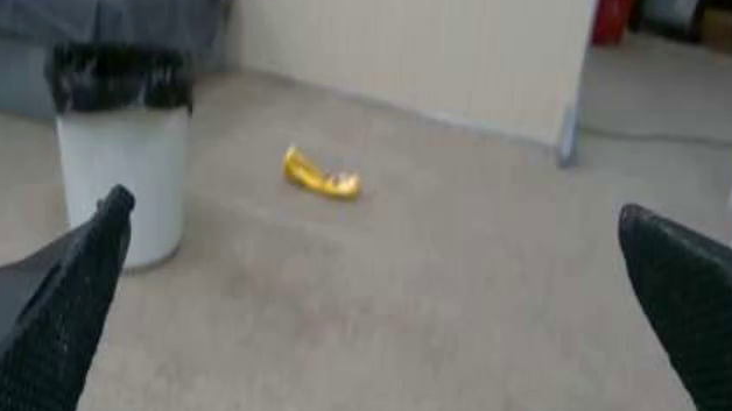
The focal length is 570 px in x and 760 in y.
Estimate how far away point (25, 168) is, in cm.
127.8
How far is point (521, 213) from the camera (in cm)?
140.1
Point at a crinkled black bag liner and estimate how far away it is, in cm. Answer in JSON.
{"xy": [97, 83], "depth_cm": 85.3}
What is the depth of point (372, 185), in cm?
142.2
